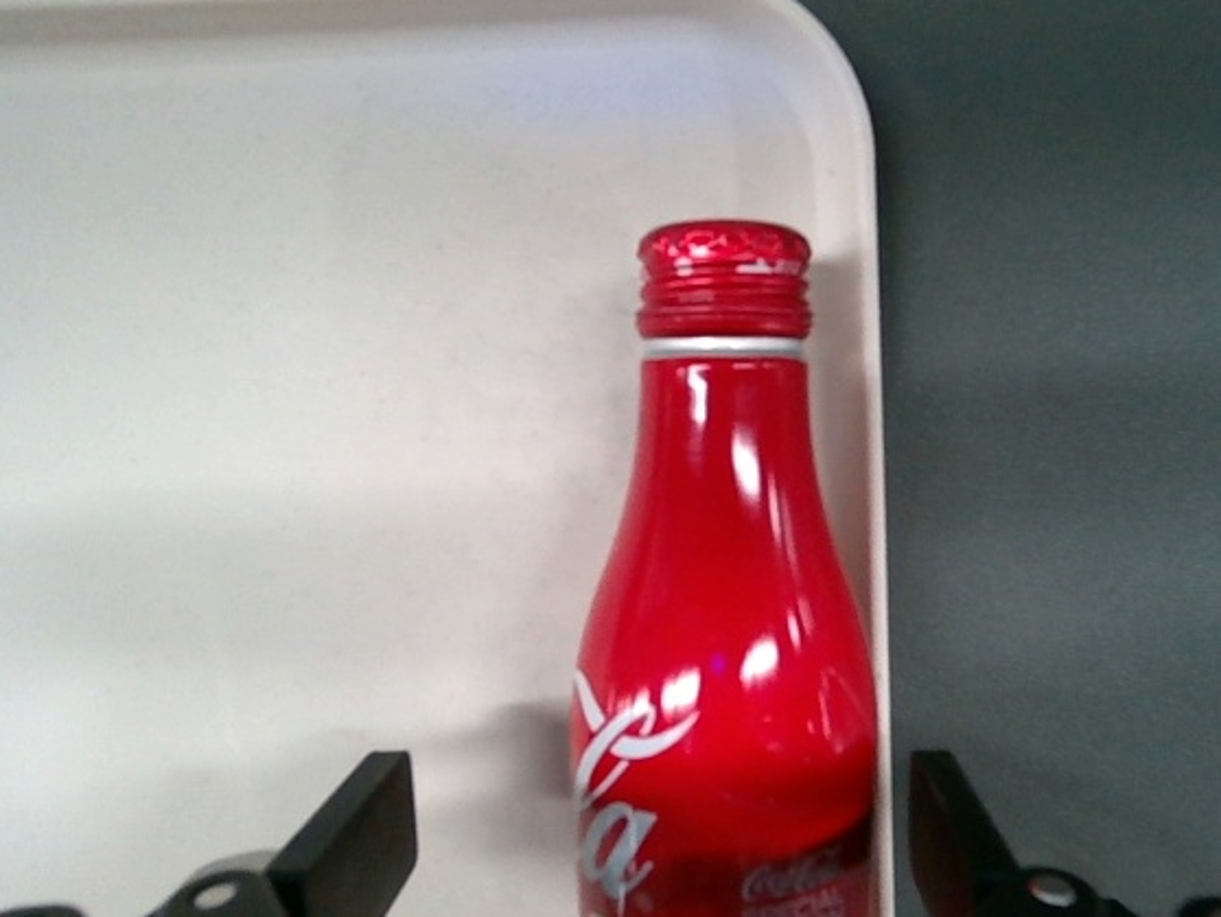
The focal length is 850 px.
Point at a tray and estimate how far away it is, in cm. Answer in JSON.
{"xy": [318, 224], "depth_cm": 16.8}
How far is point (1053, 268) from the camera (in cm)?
17.1
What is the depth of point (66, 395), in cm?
17.0
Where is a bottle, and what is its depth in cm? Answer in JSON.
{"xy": [723, 718], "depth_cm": 13.4}
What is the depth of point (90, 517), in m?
0.172
